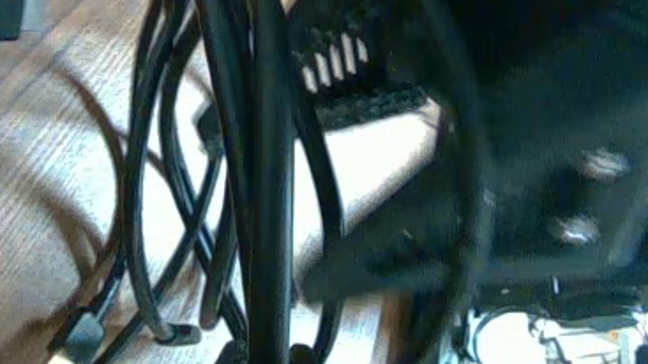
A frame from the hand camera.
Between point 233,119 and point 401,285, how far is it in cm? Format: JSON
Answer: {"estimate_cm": 6.4}
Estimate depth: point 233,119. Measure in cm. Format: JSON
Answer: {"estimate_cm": 8.7}
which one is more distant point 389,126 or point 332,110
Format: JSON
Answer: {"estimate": "point 389,126"}
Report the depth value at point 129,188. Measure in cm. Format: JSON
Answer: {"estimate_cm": 20.8}
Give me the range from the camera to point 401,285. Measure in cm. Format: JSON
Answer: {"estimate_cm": 13.2}
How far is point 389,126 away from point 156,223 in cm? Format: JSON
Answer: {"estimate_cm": 25.6}
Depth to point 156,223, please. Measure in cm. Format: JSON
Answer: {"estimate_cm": 24.8}
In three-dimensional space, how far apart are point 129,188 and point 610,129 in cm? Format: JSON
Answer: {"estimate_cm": 16.0}
